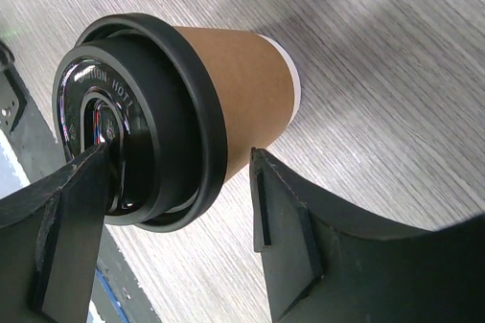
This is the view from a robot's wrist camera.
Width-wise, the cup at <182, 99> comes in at 9.3 cm.
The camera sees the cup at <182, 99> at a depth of 12.4 cm.
